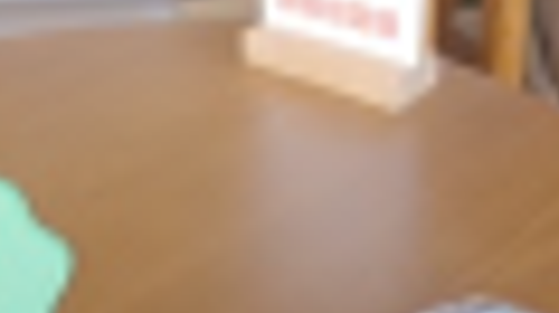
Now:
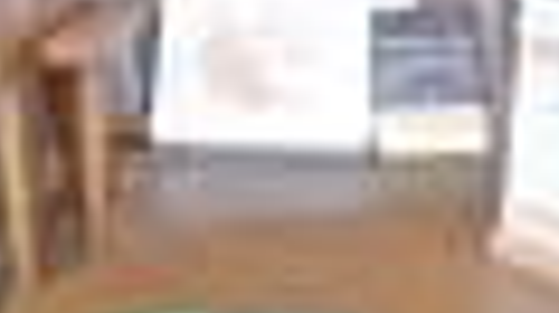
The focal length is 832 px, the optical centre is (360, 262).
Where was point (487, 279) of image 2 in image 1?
[241, 98]
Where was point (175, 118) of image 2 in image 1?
out of view
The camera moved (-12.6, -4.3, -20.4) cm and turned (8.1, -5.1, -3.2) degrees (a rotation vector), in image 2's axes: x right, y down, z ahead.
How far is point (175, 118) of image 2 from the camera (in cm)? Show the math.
Match in image 1: out of view, so can't triangulate
Depth ≈ 111.7 cm
